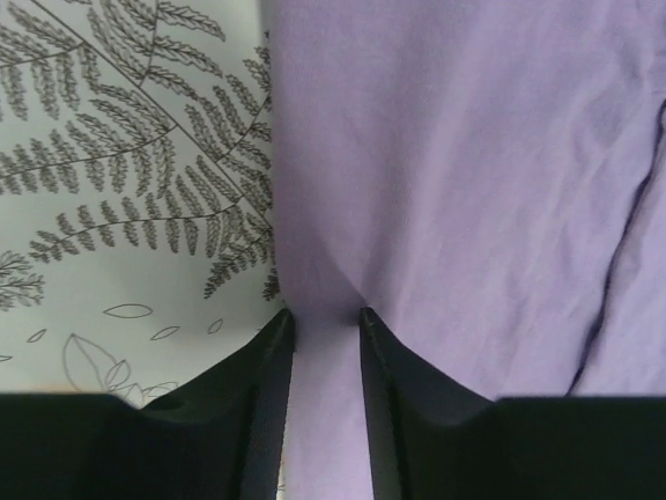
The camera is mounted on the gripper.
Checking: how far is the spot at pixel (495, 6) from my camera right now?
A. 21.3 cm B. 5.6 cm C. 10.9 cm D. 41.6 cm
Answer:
C
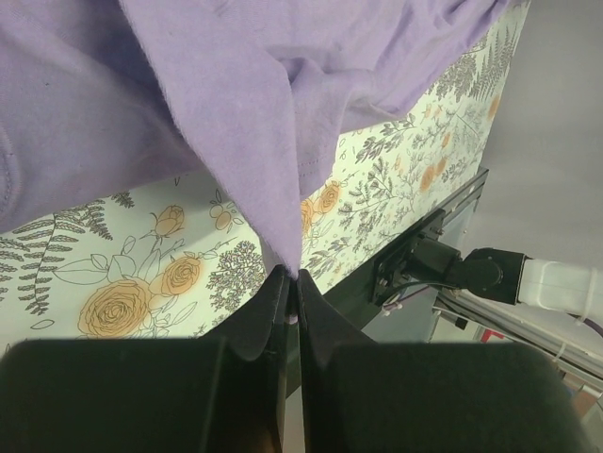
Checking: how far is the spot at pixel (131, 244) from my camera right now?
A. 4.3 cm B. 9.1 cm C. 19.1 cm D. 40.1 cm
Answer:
C
